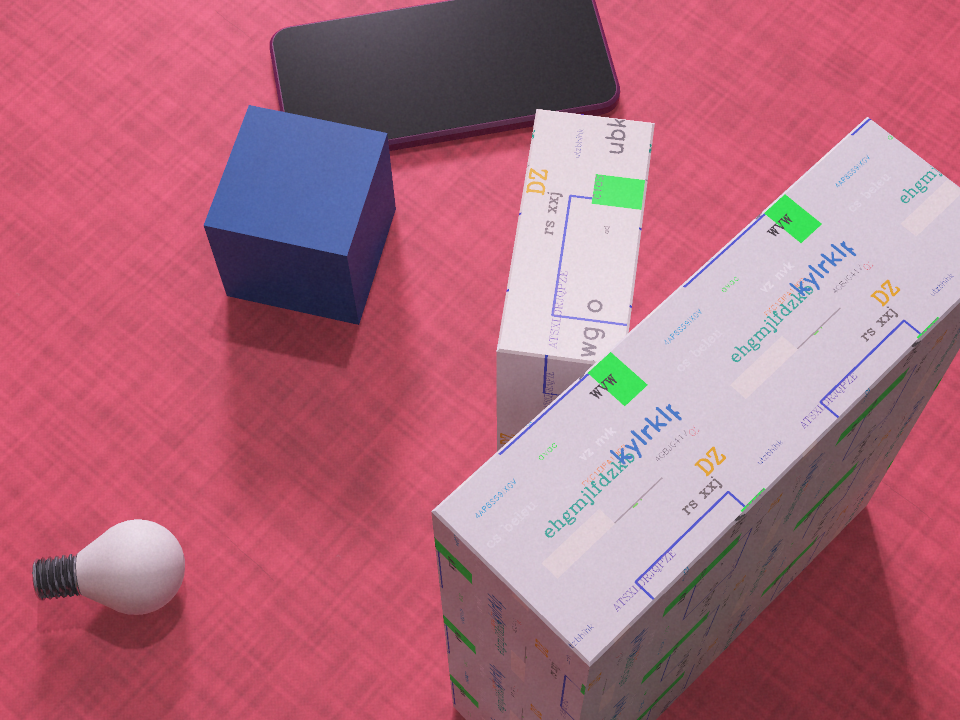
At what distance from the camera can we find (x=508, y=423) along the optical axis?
528 mm

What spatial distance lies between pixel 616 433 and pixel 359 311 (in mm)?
270

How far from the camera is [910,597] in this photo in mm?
624

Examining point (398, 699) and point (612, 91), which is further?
point (612, 91)

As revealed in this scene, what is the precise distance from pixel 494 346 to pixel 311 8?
201 mm

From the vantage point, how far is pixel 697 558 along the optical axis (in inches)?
16.01

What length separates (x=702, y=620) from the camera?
500 mm

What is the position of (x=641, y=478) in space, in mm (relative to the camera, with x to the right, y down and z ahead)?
(43, 31, 416)

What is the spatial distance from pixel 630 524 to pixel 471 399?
258 mm

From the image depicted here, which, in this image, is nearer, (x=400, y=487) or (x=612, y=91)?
(x=400, y=487)

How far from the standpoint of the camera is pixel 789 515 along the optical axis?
0.481m

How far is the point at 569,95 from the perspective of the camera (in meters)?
0.721

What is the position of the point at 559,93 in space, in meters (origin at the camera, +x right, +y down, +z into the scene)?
(0.036, -0.122, 0.721)

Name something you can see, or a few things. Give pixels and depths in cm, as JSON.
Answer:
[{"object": "box", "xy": [570, 258], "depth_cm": 49.4}, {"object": "bulb", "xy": [117, 569], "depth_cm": 59.6}]

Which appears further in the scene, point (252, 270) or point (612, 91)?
point (612, 91)

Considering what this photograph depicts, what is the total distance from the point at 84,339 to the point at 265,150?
0.383 ft

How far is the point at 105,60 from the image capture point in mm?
742

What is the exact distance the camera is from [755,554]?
19.09 inches
